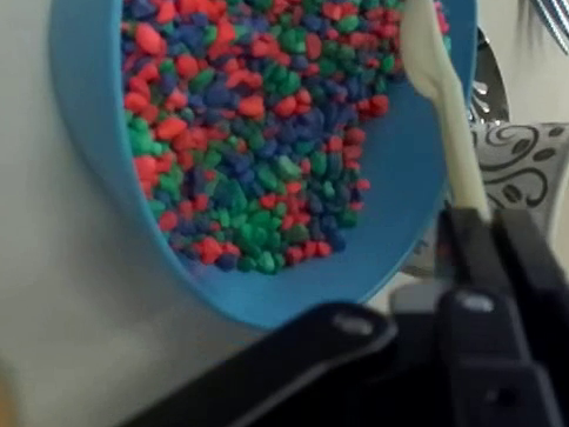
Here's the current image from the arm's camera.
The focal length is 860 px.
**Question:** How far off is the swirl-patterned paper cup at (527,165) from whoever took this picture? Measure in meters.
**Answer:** 0.307

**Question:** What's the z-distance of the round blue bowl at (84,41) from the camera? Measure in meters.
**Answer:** 0.218

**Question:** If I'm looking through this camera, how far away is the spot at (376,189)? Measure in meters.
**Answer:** 0.324

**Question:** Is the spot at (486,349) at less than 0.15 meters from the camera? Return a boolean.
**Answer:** True

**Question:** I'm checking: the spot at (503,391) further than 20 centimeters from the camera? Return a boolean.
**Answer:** False

